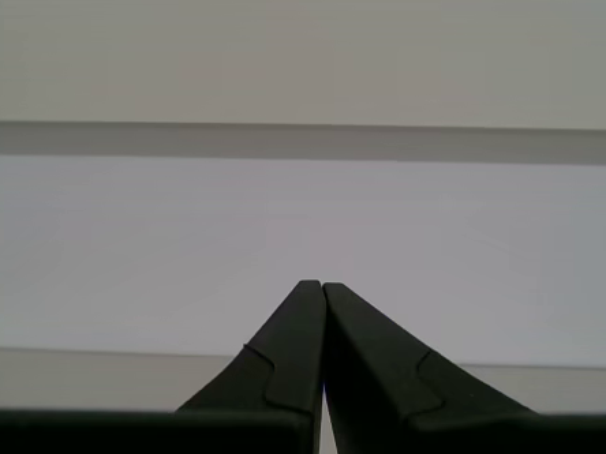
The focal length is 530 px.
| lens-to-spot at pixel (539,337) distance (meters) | 0.631 |
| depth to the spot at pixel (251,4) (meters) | 0.429 |
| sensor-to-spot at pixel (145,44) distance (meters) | 0.444 |
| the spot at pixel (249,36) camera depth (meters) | 0.440 |
